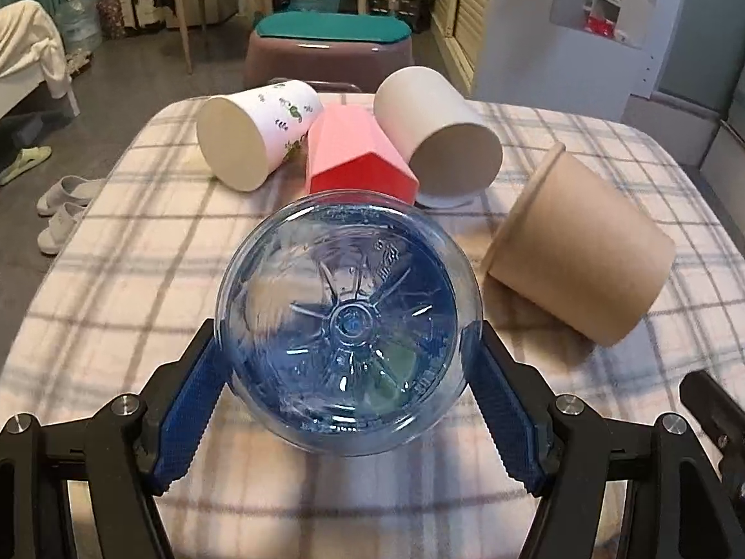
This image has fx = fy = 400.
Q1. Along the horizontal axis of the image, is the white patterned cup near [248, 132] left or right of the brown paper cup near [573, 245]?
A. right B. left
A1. B. left

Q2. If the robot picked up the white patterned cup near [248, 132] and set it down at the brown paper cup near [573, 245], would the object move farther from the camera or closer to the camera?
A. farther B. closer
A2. B. closer

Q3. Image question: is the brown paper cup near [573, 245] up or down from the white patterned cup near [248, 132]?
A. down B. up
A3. A. down

